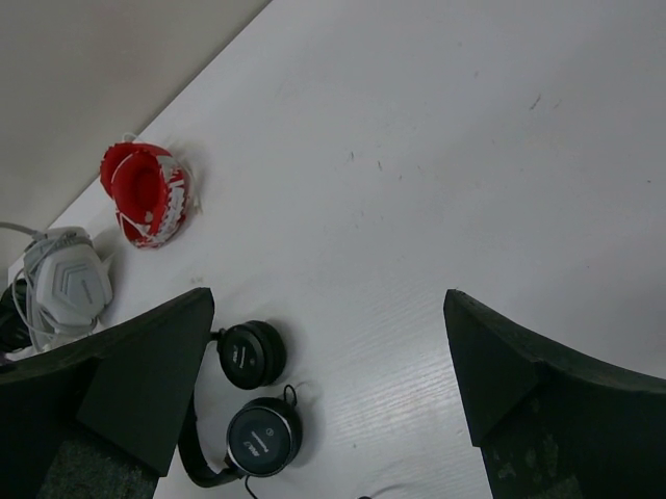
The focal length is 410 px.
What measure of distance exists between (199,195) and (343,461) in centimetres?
38.0

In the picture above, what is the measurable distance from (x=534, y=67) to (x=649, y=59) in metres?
0.080

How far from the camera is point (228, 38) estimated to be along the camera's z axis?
589 mm

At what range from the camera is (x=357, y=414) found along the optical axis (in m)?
0.368

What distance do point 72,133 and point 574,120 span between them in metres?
0.693

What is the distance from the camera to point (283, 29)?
53.1cm

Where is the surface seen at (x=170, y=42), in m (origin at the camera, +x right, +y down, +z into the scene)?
(-0.240, -0.285, 0.563)

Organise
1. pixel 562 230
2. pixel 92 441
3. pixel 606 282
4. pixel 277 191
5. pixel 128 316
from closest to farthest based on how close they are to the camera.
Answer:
pixel 92 441
pixel 606 282
pixel 562 230
pixel 277 191
pixel 128 316

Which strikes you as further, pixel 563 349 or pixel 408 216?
pixel 408 216

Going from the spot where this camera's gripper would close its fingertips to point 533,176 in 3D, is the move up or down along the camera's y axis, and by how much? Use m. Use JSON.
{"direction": "up", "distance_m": 0.076}

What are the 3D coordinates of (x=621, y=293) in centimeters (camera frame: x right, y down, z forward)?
(19.4, 3.3, 28.0)

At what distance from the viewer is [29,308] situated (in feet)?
2.170

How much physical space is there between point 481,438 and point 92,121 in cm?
71.8

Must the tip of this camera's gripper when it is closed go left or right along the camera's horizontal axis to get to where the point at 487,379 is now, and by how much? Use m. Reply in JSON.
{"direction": "right", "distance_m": 0.044}

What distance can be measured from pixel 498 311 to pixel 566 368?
0.846ft

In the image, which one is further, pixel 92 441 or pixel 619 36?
pixel 619 36

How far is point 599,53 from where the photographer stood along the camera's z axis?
319 millimetres

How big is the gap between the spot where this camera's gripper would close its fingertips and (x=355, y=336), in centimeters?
24.6

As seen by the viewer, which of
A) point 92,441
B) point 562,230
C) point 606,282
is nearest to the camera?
point 92,441

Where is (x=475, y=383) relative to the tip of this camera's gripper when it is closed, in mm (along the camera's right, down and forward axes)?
(43, 20, -34)

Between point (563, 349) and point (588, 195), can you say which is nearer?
point (563, 349)

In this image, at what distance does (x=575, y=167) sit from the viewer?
0.312 m

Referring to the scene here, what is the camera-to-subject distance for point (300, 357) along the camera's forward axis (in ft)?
1.358

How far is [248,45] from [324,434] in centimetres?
50.6

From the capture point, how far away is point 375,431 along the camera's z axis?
356 millimetres

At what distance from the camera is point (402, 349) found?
14.08 inches

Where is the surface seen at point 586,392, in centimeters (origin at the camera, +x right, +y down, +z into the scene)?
(3.8, 2.3, 6.3)
